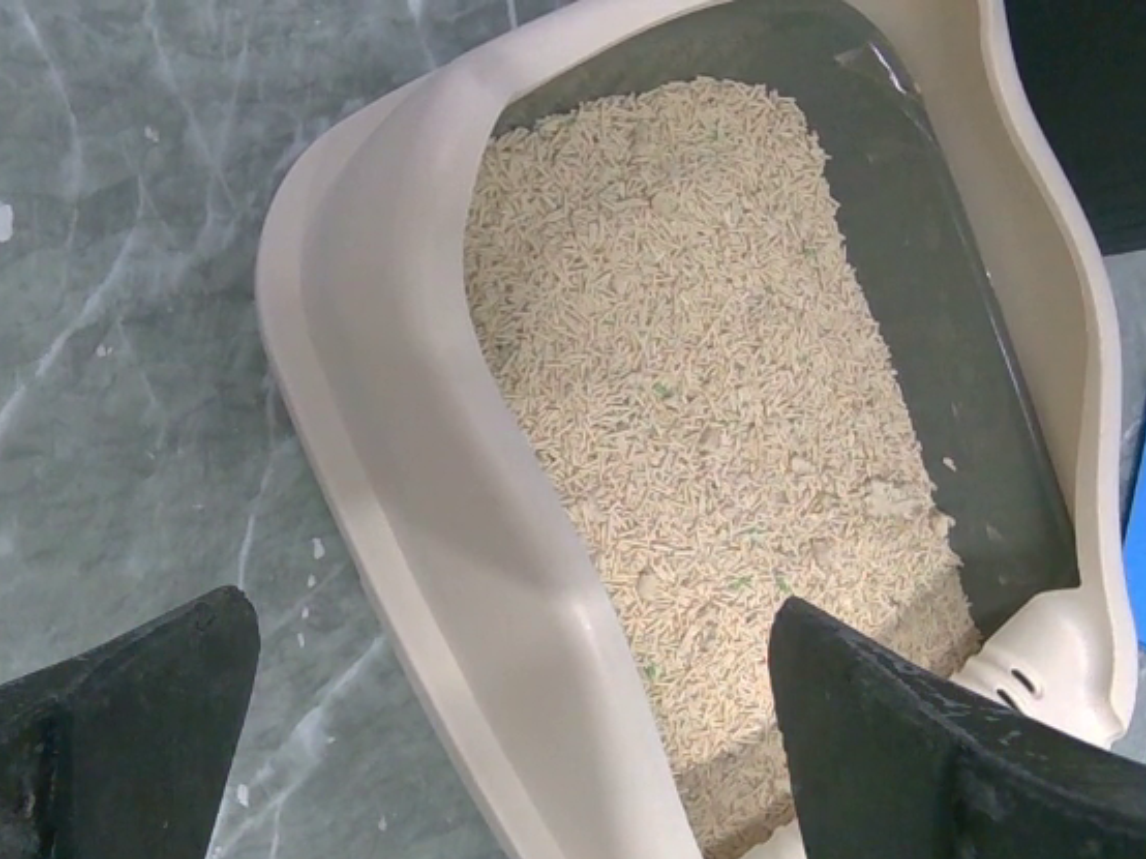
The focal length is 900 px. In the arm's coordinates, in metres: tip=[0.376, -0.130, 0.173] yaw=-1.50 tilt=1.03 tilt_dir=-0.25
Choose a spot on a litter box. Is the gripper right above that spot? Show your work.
Litter box: pixel (971, 249)
Where the gripper would land: (299, 581)
Error right in the picture ≈ 0.246 m
Error up in the picture ≈ 0.133 m
Picture right, in the arm's axes = (cos(yaw), sin(yaw)) = (cos(-1.50), sin(-1.50)) = (0.071, -0.997)
Picture up, in the arm's axes = (-sin(yaw), cos(yaw)) = (0.997, 0.071)
Move = error right · picture right + error up · picture up = 0.246 · (0.071, -0.997) + 0.133 · (0.997, 0.071) = (0.150, -0.236) m
New position = tip + move = (0.376, -0.130) + (0.150, -0.236) = (0.526, -0.366) m
Distance to move = √(0.150² + (-0.236)²) = 0.280 m
Lined up (within 0.02 m)? 0.280 ≥ 0.02, so no
